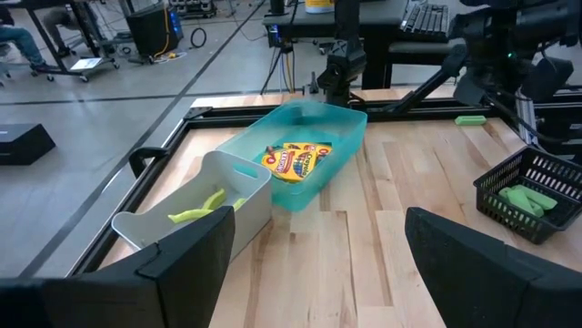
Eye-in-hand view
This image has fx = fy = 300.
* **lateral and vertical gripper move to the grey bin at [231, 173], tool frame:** left by 12 cm / down by 13 cm
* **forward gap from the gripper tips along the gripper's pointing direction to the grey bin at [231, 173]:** 37 cm
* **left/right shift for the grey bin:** left by 12 cm
